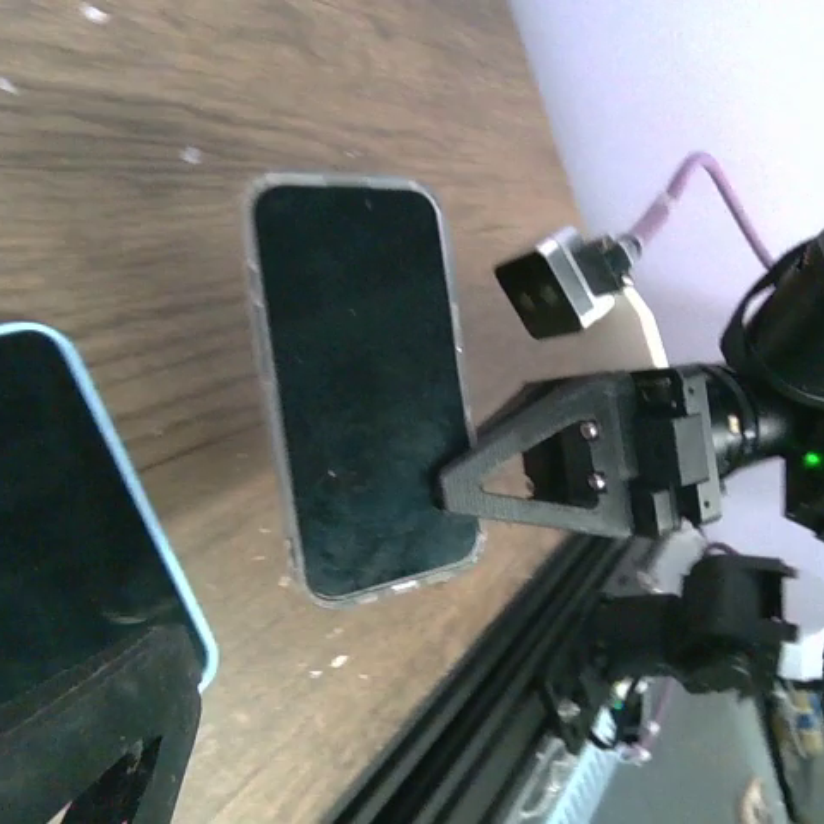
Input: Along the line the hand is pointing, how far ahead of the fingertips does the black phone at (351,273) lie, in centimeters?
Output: 16.1 centimeters
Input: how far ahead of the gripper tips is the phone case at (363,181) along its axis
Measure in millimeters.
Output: 177 millimeters
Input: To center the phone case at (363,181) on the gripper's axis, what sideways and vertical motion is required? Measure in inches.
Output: Left: 2.0 inches / up: 1.9 inches
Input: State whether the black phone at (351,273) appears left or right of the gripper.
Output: Left
